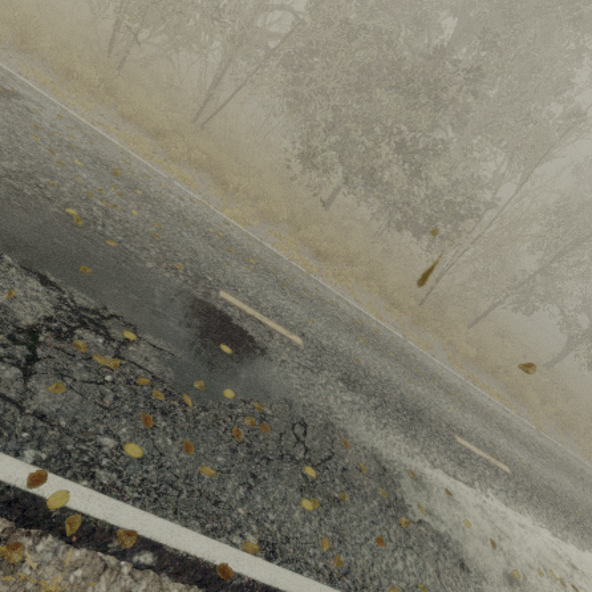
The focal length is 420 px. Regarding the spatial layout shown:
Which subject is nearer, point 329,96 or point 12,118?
point 12,118

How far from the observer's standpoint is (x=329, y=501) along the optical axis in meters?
4.25

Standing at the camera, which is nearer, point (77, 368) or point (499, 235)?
point (77, 368)

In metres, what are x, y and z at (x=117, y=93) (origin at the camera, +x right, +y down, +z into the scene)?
(-4.63, -5.15, 11.02)

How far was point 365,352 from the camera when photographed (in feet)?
26.5

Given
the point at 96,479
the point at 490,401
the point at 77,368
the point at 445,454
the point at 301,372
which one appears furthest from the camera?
the point at 490,401

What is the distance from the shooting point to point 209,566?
9.57 feet

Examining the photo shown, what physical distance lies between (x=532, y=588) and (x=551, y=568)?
100cm

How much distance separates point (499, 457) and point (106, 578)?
796 centimetres

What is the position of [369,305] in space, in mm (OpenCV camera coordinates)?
(1954, 332, 11926)

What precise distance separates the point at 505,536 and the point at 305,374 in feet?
12.1

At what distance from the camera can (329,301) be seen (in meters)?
9.12

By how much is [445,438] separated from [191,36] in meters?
12.8

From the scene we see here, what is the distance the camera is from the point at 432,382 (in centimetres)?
930

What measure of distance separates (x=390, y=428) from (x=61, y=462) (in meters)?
4.76

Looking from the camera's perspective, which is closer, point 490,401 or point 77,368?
point 77,368

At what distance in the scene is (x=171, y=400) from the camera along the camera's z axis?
12.6ft

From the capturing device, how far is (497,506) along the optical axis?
21.8 feet

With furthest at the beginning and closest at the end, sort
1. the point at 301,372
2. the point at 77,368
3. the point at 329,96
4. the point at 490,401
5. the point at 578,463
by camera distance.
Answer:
the point at 329,96, the point at 578,463, the point at 490,401, the point at 301,372, the point at 77,368

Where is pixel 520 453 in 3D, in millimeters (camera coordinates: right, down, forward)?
(4860, 3483, 9553)

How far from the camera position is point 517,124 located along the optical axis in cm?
1561

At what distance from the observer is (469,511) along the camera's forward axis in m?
5.96

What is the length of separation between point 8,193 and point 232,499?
13.4ft
